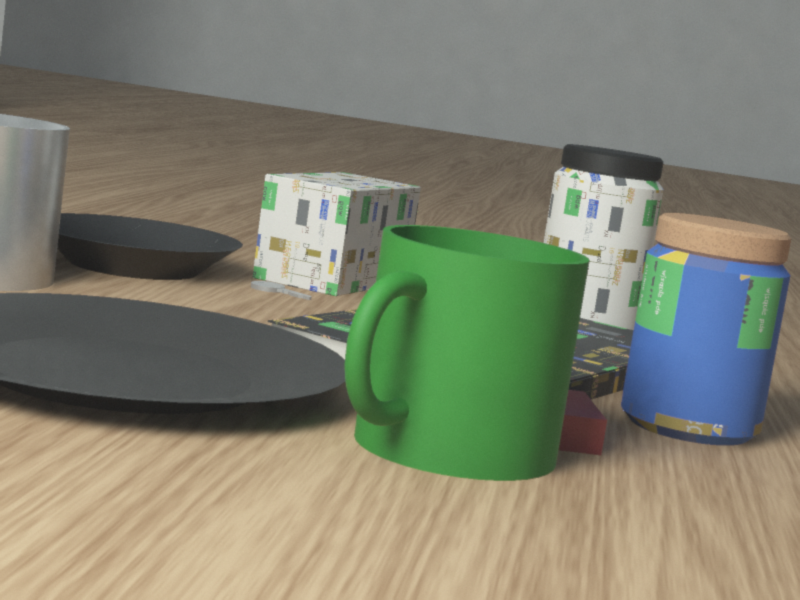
the box at (328,229) depth value (millimetres) = 982
farther-by the plate at (153,355) vs the point at (80,581) (millimetres) = 286
viewer distance to the jar at (707,329) (millimetres) = 700
sensor-to-mug at (465,352) distance (millimetres) = 587
